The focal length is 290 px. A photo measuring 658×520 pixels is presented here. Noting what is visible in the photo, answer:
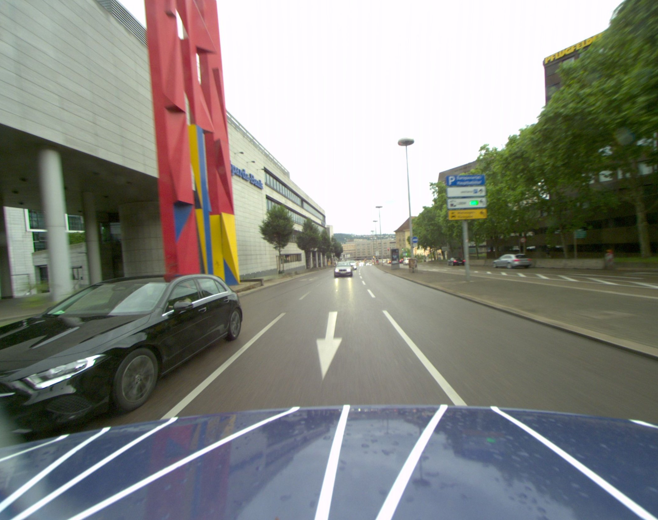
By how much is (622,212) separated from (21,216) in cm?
10477

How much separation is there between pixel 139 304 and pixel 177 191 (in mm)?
8504

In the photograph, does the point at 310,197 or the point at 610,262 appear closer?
the point at 610,262

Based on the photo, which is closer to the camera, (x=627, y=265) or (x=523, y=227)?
(x=627, y=265)

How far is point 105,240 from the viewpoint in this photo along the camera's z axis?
1221 inches

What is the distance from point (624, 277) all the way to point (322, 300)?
1579 cm

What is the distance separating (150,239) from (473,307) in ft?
86.6

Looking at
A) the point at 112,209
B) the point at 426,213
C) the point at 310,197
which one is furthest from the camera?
the point at 310,197

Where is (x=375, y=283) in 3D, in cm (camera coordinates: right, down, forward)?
(306, 150, 1837)

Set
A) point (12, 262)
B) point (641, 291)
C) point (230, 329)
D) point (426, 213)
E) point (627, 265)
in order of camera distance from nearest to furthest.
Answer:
point (230, 329)
point (641, 291)
point (627, 265)
point (12, 262)
point (426, 213)

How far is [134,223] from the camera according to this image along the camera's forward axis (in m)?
25.9

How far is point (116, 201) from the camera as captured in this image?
25086mm

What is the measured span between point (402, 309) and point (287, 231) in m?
21.1

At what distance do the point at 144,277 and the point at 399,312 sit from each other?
25.1 m

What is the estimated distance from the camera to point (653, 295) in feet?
27.4

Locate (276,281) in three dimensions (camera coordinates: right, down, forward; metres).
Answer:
(-3.93, 1.69, 22.44)

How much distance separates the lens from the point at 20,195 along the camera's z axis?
849 inches

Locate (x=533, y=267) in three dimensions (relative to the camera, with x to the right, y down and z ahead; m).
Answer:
(19.29, 0.72, 25.75)

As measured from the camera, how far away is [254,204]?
112 ft

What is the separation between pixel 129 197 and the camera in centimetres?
2365

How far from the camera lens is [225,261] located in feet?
53.9

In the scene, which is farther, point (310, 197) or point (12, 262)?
point (310, 197)

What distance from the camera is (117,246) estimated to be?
31.4 meters
